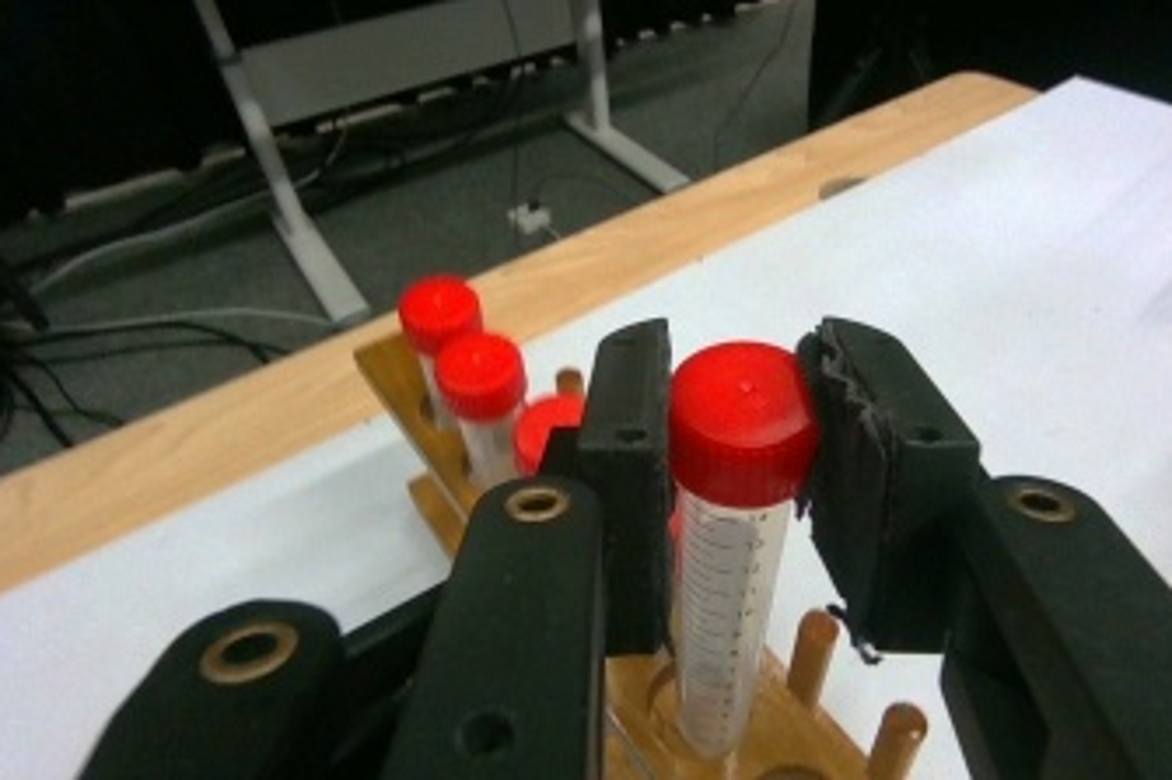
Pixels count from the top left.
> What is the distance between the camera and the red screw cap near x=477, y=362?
Estimated at 18.1 cm.
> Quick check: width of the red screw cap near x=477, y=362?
About 2.0 cm across.
